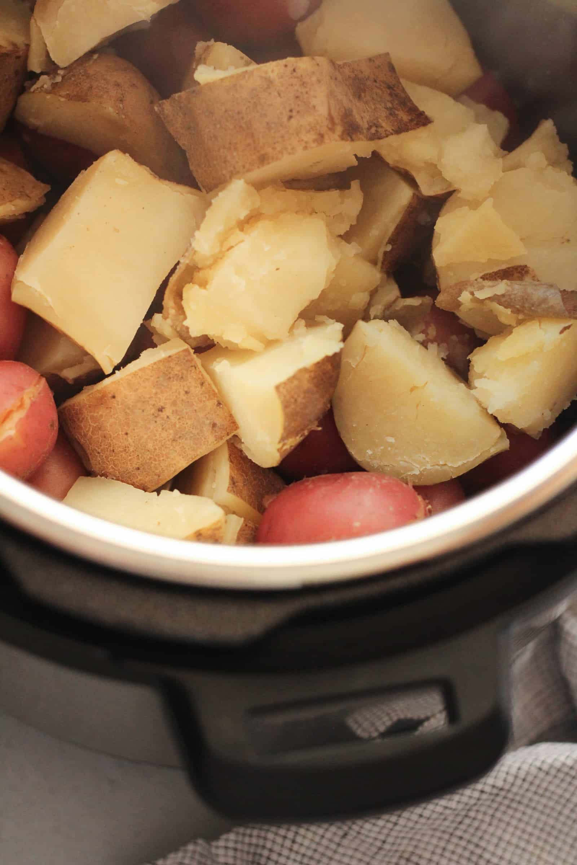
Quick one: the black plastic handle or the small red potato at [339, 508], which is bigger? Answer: the black plastic handle
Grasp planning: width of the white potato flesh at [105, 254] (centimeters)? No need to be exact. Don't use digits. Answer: five centimetres
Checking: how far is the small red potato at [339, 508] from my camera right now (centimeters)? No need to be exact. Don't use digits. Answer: forty centimetres
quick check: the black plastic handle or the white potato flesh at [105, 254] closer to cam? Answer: the black plastic handle
